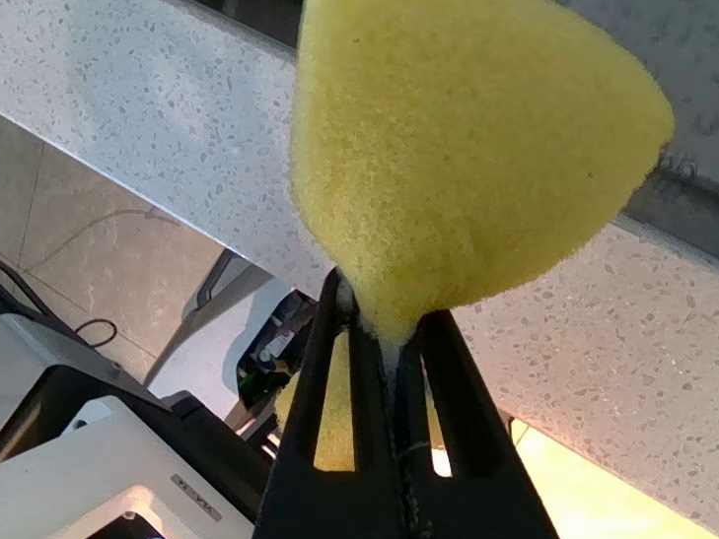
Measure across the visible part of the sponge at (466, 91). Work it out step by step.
Physical size: about 4.9 cm
Edges: (294, 197), (584, 20)
Size in the image = sqrt((584 - 294)^2 + (197 - 20)^2) = 340 px
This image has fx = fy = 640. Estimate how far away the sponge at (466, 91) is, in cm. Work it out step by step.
Depth = focal length * physical size / size in the image = 640 * 4.9 / 340 = 9.2 cm
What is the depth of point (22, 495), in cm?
30.2
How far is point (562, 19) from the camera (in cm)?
9.0
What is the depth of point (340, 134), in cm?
9.2
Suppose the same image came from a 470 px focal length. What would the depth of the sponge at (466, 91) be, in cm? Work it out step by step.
Depth = focal length * physical size / size in the image = 470 * 4.9 / 340 = 6.8 cm
